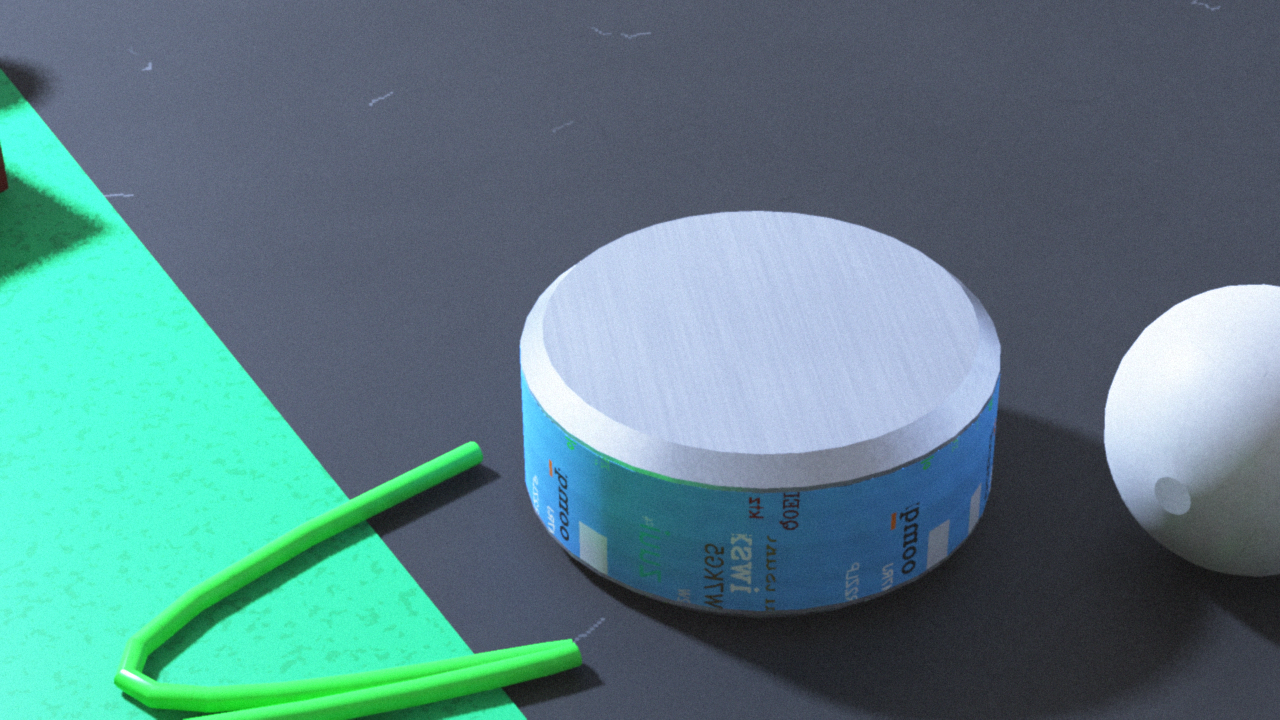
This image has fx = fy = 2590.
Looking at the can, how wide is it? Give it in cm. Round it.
8

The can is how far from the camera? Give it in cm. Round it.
44

